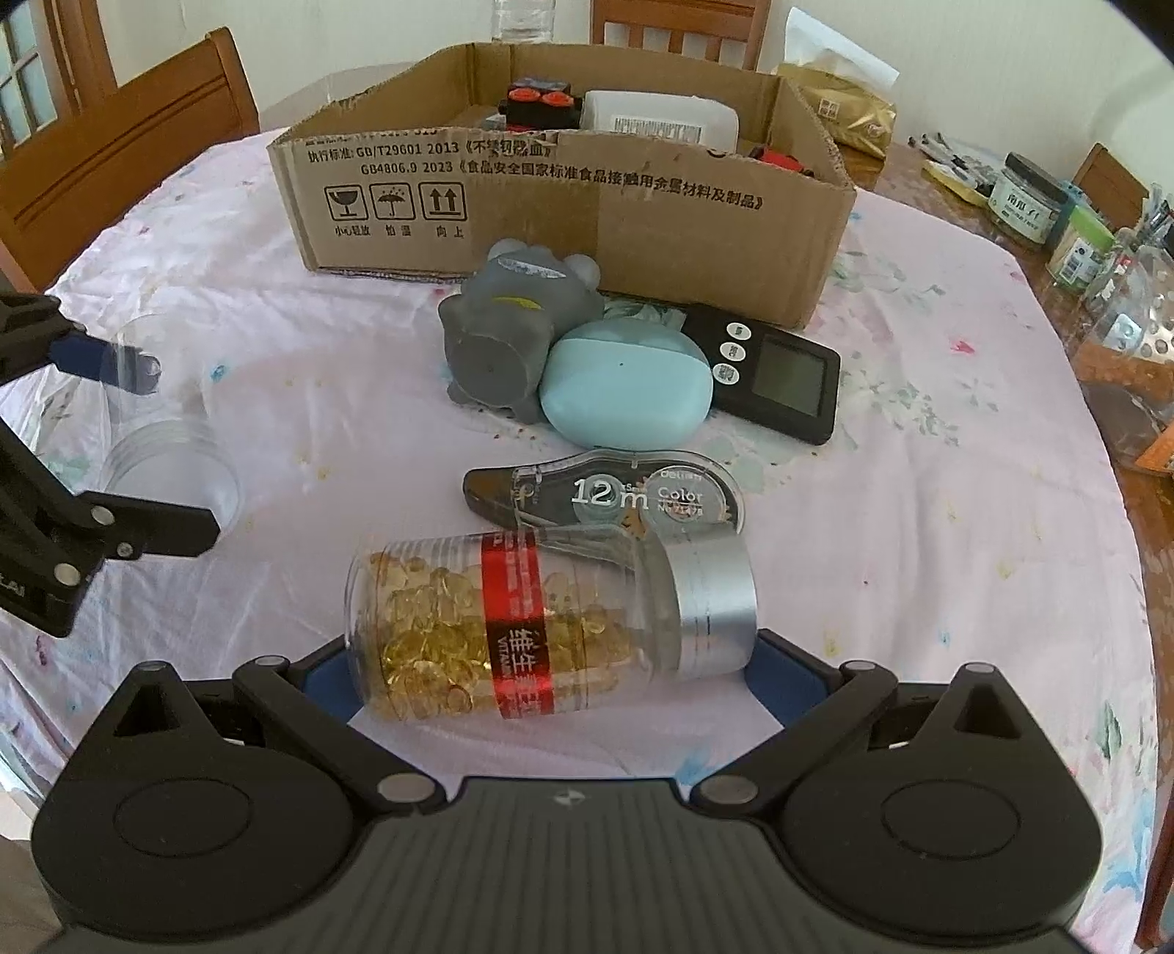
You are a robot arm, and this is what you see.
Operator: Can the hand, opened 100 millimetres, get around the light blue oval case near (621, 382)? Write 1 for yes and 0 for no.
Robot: 1
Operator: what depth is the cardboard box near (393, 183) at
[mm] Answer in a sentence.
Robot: Measured from the camera, the cardboard box near (393, 183) is 193 millimetres away.
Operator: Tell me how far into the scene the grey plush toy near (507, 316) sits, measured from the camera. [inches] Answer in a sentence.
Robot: Along the camera's viewing axis, the grey plush toy near (507, 316) is 7 inches out.
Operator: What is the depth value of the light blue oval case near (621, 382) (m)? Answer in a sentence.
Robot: The light blue oval case near (621, 382) lies at roughly 0.17 metres from the camera.
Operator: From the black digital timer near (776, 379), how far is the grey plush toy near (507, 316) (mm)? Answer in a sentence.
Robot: The straight-line distance between the black digital timer near (776, 379) and the grey plush toy near (507, 316) is 105 millimetres.
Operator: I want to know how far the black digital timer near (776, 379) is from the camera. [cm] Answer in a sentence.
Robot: The black digital timer near (776, 379) is at a depth of 20 centimetres.
